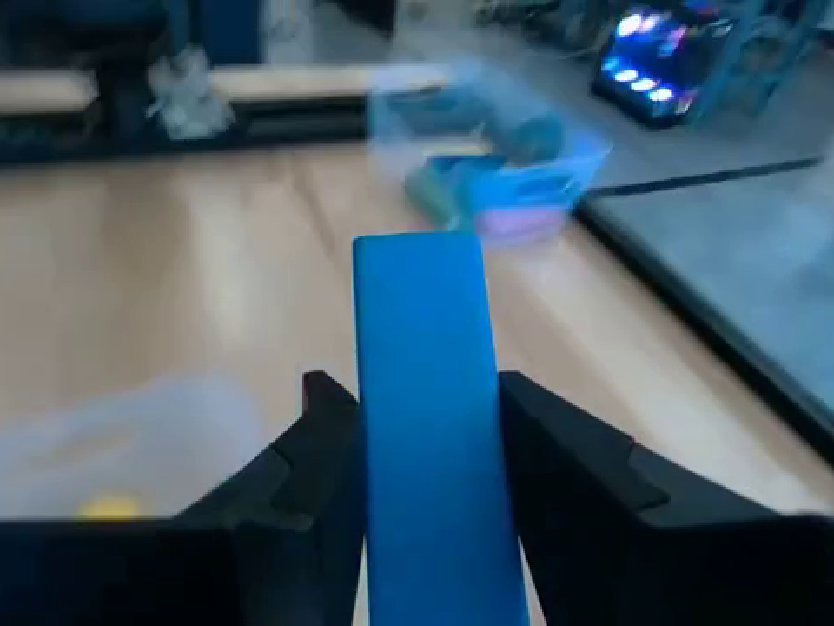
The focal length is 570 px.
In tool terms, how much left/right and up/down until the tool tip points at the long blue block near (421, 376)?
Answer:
left by 0.1 inches, up by 0.5 inches
